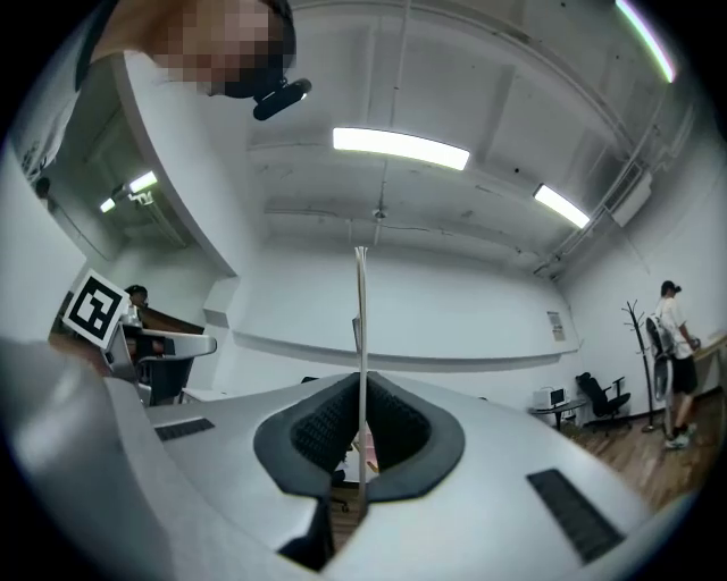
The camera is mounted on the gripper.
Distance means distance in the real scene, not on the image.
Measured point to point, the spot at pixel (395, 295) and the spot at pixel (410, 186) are 147.8 cm apart.
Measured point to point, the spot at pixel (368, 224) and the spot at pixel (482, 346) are 228.4 cm apart.
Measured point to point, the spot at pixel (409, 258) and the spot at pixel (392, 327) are 115.5 cm apart.
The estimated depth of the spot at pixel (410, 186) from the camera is 204.7 cm.
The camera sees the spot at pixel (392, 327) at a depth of 198.4 cm.
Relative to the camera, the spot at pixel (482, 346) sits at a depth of 191.1 cm.
